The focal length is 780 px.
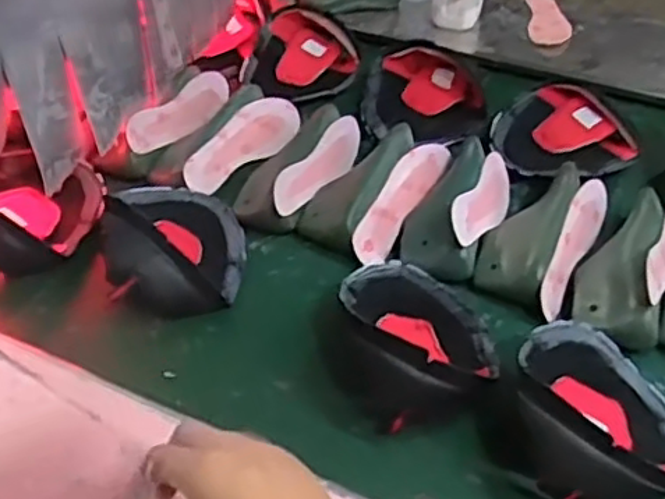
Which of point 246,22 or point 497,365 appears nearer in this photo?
point 497,365

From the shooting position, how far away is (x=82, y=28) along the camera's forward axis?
87.4cm

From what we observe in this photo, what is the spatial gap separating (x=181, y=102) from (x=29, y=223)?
0.940ft

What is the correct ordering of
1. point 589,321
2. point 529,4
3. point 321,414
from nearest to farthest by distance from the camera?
point 321,414, point 589,321, point 529,4

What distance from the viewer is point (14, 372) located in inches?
29.28

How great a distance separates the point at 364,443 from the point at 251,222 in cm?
34.1

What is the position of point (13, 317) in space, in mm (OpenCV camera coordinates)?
(-368, 78, 884)

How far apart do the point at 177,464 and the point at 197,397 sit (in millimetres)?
363

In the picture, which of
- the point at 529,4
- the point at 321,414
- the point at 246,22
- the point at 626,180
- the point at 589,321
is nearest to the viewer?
the point at 321,414

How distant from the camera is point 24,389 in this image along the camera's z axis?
734 millimetres

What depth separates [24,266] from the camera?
35.02 inches

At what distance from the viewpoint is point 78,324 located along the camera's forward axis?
0.869 m

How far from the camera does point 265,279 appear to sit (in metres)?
0.909

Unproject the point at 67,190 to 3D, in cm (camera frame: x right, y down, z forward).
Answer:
(-34.4, -7.7, 99.8)

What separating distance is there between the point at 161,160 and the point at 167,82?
0.122m

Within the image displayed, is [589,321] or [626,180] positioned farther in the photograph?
[626,180]

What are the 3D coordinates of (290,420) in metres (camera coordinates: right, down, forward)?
(-0.041, 0.167, 0.770)

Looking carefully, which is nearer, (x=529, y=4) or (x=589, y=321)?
(x=589, y=321)

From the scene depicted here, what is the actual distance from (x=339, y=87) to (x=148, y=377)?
0.618 metres

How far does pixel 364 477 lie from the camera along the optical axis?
0.756m

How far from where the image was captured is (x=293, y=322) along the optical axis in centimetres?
85.7

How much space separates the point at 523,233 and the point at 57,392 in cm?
54.3

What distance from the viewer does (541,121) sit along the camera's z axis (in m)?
1.132
